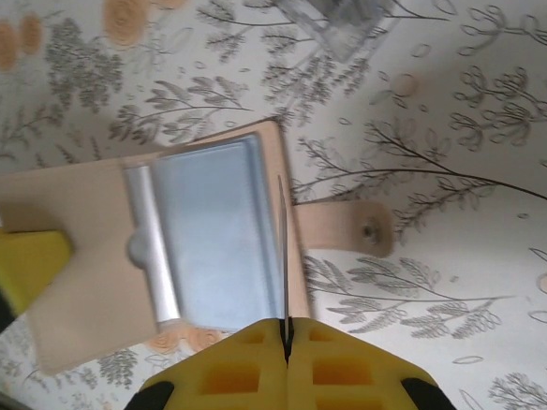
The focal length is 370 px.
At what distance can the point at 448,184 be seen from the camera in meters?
0.139

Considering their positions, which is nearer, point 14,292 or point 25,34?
point 14,292

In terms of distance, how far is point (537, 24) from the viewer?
11.8 cm

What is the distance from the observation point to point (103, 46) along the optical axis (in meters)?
0.230

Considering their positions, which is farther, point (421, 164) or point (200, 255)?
point (200, 255)

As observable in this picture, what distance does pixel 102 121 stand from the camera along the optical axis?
240 mm

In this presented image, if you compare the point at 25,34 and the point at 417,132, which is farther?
the point at 25,34

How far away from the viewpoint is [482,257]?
136mm

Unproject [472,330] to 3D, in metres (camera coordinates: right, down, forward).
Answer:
(0.078, 0.049, 0.141)

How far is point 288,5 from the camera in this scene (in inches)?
6.38

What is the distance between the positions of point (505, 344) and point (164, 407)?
133 millimetres

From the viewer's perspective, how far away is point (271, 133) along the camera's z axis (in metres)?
0.176

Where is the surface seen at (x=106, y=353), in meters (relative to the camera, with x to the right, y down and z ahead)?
(-0.089, 0.079, 0.196)

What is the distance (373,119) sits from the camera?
0.492ft

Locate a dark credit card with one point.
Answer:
(284,255)

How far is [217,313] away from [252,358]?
0.137 meters

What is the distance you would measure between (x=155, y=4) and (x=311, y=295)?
7.06 inches
